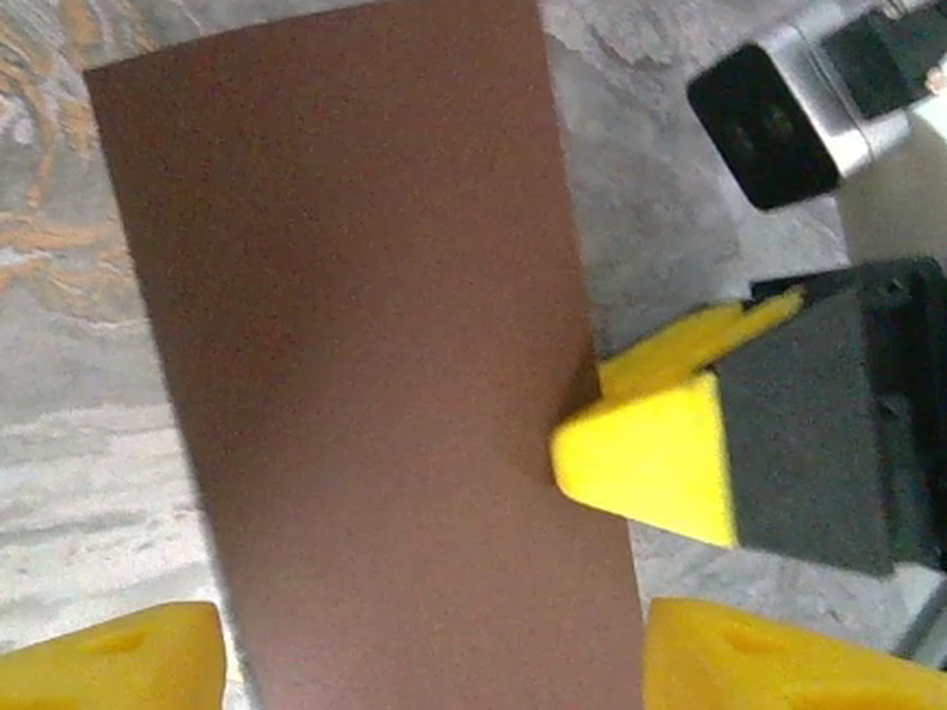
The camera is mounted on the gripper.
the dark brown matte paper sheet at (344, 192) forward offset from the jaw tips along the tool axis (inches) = 3.5
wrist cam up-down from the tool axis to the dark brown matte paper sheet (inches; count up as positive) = 1.0
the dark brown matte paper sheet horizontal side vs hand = left
